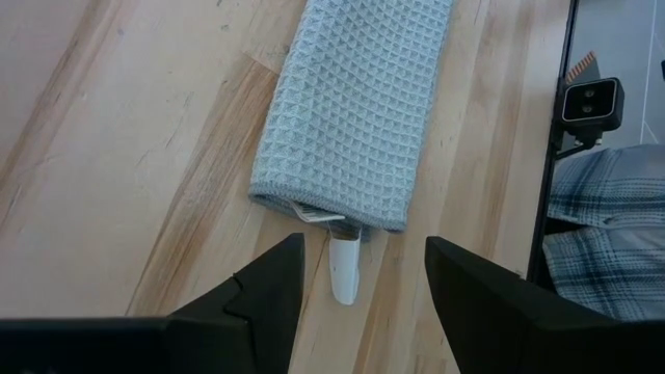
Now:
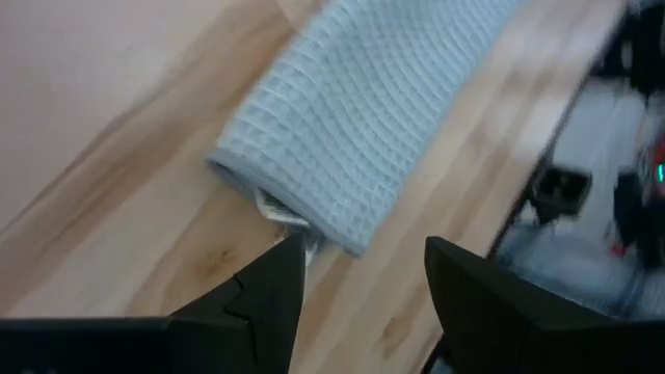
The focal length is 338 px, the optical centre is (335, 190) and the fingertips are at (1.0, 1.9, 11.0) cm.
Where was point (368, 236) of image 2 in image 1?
[402, 212]
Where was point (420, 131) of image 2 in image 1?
[415, 109]
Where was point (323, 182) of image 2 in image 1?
[344, 180]
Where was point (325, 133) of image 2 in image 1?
[331, 141]
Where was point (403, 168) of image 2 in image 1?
[413, 145]
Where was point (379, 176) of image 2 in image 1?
[393, 159]
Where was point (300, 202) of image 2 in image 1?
[330, 202]
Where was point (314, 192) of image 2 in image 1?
[339, 190]
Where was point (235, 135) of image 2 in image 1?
[261, 169]
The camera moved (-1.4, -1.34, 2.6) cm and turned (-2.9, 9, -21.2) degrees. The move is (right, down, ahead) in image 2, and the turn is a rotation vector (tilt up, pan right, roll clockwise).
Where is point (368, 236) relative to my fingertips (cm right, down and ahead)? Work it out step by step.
Same point in image 1: (402, 212)
Lens distortion: small
Corrected for the turn = (402, 212) rotated by (2.9, -9, 21.2) degrees = (340, 208)
Disparity in x = 340 - 368 = -28 px
Pixels from centre = 340 - 335 = 5 px
Depth = (focal length × move right - pixels from centre × move ahead) / disparity = (338 × (-1.4) - 5 × 2.6) / (-28) = (-473.2 - 13) / (-28) = -486.2 / (-28) = 17.4 cm
Right of the camera = (x - centre x) × depth / focal length = (368 - 335) × 17.4 / 338 = 1.7 cm
Down from the camera = (y - centre y) × depth / focal length = (236 - 190) × 17.4 / 338 = 2.4 cm
Offset = (right, down, depth) - fingertips = (1.7, 2.4, 17.4) - (1.0, 1.9, 11.0) = (0.7, 0.5, 6.4) cm
Is that point where the fingertips would close? no
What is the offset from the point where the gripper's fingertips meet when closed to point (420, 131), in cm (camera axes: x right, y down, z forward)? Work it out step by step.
Same point in image 1: (415, 109)
Lens distortion: small
Corrected for the turn = (415, 109) rotated by (2.9, -9, 21.2) degrees = (388, 118)
Disparity in x = 388 - 420 = -32 px
Pixels from centre = 388 - 335 = 53 px
Depth = (focal length × move right - pixels from centre × move ahead) / disparity = (338 × (-1.4) - 53 × 2.6) / (-32) = (-473.2 - 137.8) / (-32) = -611 / (-32) = 19.1 cm
Right of the camera = (x - centre x) × depth / focal length = (420 - 335) × 19.1 / 338 = 4.8 cm
Down from the camera = (y - centre y) × depth / focal length = (131 - 190) × 19.1 / 338 = -3.3 cm
Offset = (right, down, depth) - fingertips = (4.8, -3.3, 19.1) - (1.0, 1.9, 11.0) = (3.8, -5.2, 8.1) cm
Is that point where the fingertips would close? no
